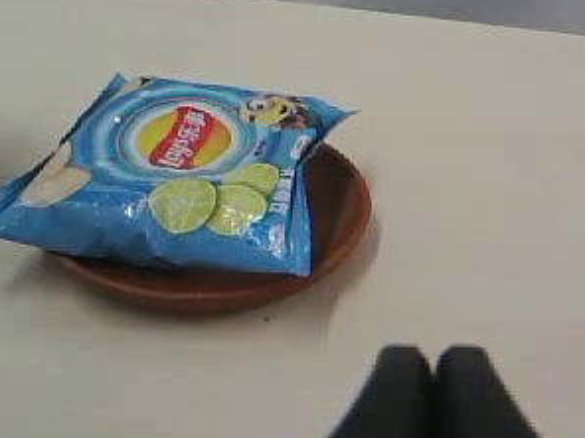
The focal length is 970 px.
The spot at pixel <309, 362> — depth?
Answer: Around 15.2 inches.
For this image, determine the depth of the spot at pixel <0, 81>.
Answer: Around 22.3 inches.
Find the depth of the spot at pixel <16, 10>.
Answer: It's roughly 25.5 inches from the lens.
If I drew a straight line from the spot at pixel <192, 358> to the spot at pixel <518, 64>, how long would it be?
Answer: Somewhere around 12.9 inches.
Is the spot at pixel <518, 64> nearer to the camera than the spot at pixel <192, 358>, or the other way round?
Answer: Pretty sure it's the spot at pixel <192, 358>.
